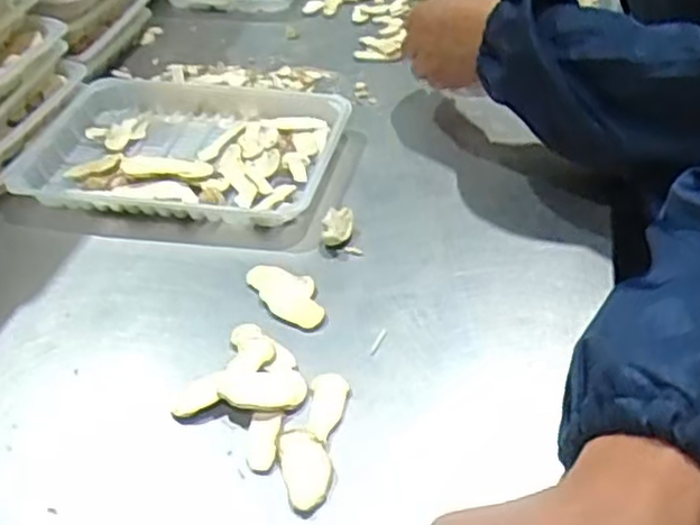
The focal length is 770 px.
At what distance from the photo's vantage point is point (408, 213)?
1.877 feet

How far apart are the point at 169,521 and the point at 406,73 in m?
0.463

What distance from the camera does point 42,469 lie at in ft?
1.401

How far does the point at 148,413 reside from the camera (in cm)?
44.6

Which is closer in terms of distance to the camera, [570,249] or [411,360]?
[411,360]

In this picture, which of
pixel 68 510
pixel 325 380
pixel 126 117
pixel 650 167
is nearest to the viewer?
pixel 68 510

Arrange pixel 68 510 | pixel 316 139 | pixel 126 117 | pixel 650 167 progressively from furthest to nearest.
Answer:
pixel 126 117 → pixel 316 139 → pixel 650 167 → pixel 68 510

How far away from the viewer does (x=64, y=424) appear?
44.9 centimetres

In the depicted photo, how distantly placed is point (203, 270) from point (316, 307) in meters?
0.101

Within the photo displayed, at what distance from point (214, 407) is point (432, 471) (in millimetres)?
128

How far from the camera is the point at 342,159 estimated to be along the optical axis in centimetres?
61.6

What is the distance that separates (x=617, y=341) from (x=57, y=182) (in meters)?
0.500

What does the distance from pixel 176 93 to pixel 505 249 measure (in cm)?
35.9

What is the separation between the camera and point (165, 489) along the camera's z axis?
0.404m

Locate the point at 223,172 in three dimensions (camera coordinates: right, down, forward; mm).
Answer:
(-98, -70, 614)

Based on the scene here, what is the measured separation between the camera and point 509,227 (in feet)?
1.774

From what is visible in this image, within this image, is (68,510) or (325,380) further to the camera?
(325,380)

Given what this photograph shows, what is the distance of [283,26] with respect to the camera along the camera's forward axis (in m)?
0.857

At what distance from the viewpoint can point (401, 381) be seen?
451 mm

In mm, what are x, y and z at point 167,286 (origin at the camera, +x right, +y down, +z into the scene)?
(-125, 17, 542)

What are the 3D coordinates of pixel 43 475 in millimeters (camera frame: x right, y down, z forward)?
(-166, 115, 425)

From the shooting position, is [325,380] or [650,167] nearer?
[325,380]

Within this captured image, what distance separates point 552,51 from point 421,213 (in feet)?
0.472
